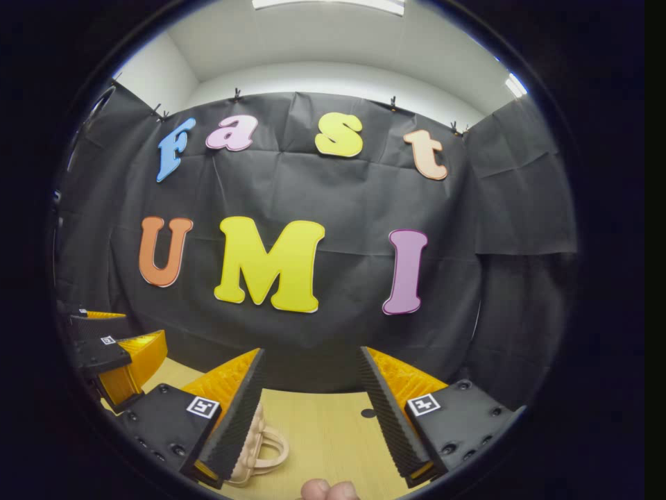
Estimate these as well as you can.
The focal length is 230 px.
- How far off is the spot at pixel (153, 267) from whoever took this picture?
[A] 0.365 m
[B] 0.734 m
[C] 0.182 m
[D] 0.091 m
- B
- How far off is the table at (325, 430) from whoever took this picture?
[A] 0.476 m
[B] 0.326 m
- A
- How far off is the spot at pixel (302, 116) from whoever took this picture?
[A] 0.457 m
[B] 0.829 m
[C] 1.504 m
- B
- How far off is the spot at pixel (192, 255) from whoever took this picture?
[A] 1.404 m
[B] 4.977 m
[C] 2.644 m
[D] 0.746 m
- D
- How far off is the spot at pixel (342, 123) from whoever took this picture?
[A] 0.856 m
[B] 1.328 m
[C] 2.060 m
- A
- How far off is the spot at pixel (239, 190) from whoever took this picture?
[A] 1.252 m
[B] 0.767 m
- B
